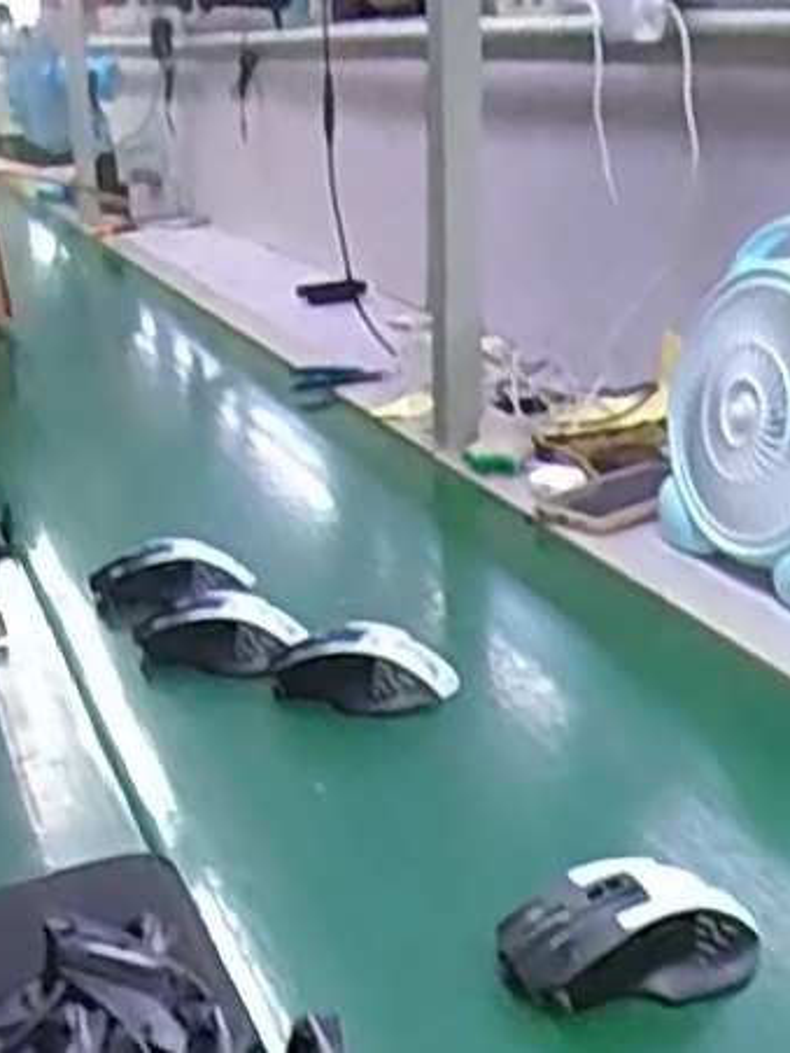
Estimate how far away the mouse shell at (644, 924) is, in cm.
62.6
